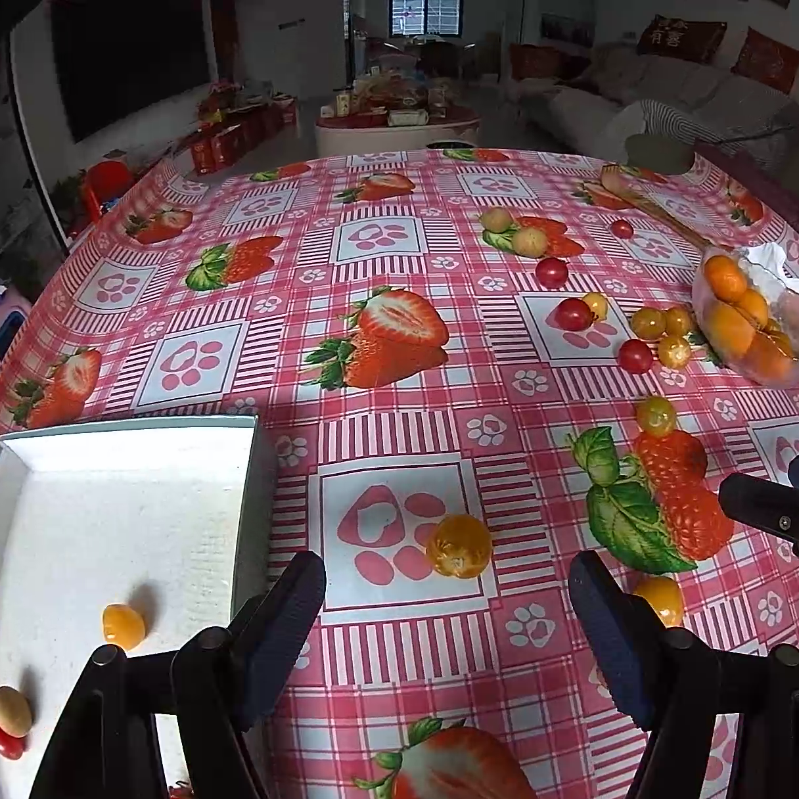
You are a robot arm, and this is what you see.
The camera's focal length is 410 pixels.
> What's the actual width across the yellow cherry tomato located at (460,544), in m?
0.024 metres
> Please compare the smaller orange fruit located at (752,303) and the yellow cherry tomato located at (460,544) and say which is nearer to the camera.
the yellow cherry tomato
